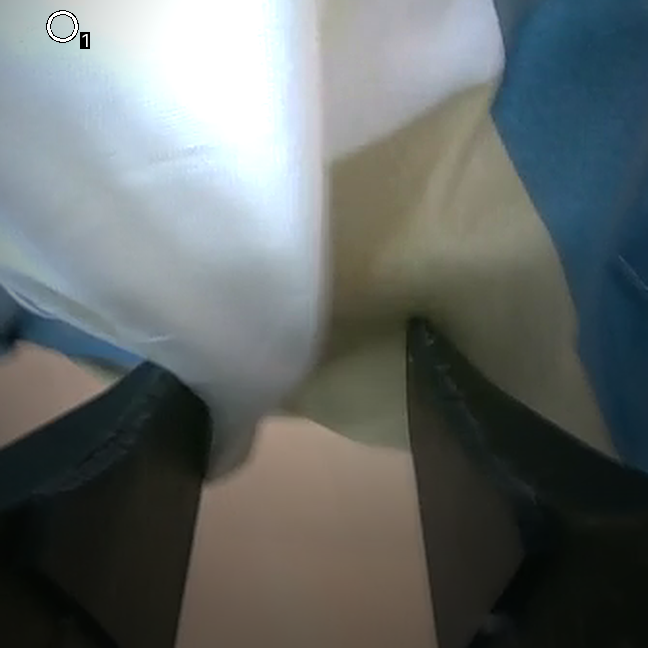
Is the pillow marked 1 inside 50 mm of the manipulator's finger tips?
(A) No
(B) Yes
A
